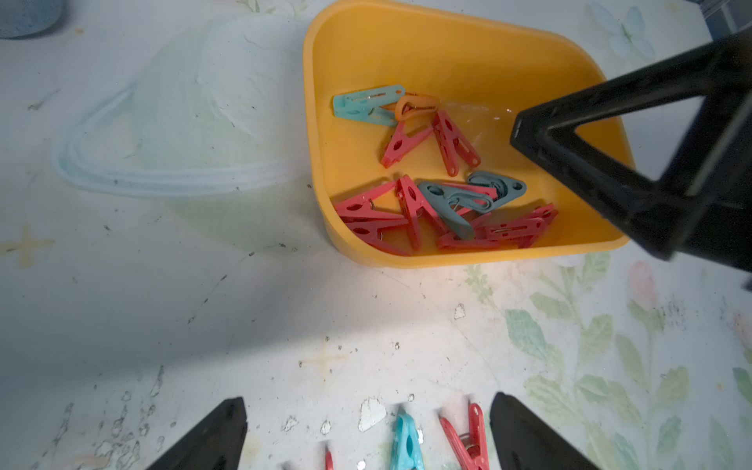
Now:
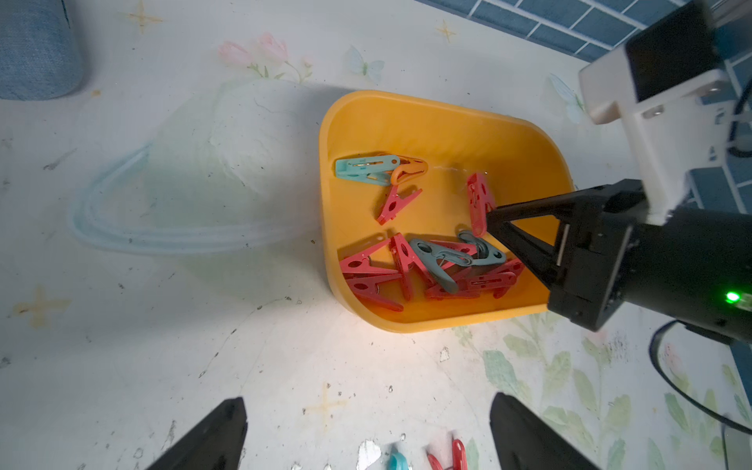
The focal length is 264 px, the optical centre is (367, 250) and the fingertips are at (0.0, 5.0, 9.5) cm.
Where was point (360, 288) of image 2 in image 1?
[360, 232]
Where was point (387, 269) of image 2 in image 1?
[392, 214]
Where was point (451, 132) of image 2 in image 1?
[465, 55]
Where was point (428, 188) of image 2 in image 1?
[442, 128]
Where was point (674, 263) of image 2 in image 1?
out of view
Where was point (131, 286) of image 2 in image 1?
[117, 228]
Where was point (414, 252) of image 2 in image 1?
[423, 196]
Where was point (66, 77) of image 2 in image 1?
[43, 9]
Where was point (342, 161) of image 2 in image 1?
[340, 96]
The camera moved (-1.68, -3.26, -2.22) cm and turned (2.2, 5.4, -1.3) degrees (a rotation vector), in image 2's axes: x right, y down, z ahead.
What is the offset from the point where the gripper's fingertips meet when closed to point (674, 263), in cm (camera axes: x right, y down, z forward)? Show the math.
In image 1: out of view, so can't triangulate
Depth ≈ 12.8 cm
Right of the camera ≈ 15.0 cm
Down from the camera ≈ 0.5 cm
From the fingertips = (right, down, depth) - fingertips = (15.0, 0.5, 12.8) - (0.0, 5.0, 9.5) = (15.0, -4.5, 3.3) cm
Between the fingers? no
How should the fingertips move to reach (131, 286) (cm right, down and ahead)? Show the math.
In image 1: (117, 228)
Lens distortion: small
Corrected for the turn = (117, 228) rotated by (-2.2, -5.4, 1.3) degrees = (66, 230)
Parallax in x = 66 - 131 = -65 px
Pixels from centre = 66 - 367 = -301 px
Depth = (focal length × move right - pixels from centre × move ahead) / parallax = (264 × (-1.68) - (-301) × (-2.22)) / (-65) = (-443.52 - 668.22) / (-65) = -1111.74 / (-65) = 17.1 cm
Right of the camera ≈ -15.3 cm
Down from the camera ≈ 2.1 cm
From the fingertips = (right, down, depth) - fingertips = (-15.3, 2.1, 17.1) - (0.0, 5.0, 9.5) = (-15.3, -2.9, 7.6) cm
Between the fingers? no
